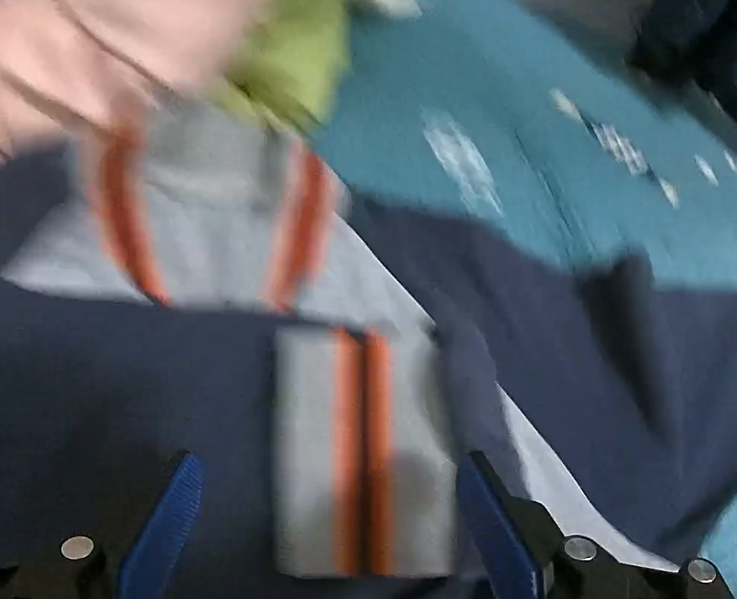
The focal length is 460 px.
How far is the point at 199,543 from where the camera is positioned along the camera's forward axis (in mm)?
127

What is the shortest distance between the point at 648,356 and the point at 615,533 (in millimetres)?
102

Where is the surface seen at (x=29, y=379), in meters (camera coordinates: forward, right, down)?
(0.136, -0.128, 0.028)

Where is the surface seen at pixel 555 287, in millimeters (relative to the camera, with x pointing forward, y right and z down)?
(255, 110, -9)

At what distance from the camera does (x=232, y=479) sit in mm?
144

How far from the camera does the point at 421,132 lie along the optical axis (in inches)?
12.02

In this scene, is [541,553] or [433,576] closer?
[541,553]

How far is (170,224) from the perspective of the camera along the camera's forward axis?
189mm

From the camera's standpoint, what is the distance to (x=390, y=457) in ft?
0.527

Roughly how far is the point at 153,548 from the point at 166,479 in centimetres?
1.8

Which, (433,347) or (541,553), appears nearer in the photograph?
(541,553)

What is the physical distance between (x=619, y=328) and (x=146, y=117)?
0.264 metres

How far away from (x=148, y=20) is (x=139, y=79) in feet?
0.078

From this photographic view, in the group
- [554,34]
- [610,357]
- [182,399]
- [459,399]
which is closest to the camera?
[182,399]

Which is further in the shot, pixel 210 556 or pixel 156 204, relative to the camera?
pixel 156 204

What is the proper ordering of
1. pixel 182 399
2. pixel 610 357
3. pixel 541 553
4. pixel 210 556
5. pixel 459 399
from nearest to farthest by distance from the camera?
pixel 541 553
pixel 210 556
pixel 182 399
pixel 459 399
pixel 610 357

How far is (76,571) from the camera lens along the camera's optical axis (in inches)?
2.14

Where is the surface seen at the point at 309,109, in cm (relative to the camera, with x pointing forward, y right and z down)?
(25.1, -3.3, -11.2)

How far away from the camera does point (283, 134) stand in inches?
8.48

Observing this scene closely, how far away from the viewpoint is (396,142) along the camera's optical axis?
289 mm

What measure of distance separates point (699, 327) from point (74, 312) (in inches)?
15.52

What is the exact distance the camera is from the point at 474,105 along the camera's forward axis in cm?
35.5

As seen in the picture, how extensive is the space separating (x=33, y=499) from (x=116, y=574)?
0.096 metres
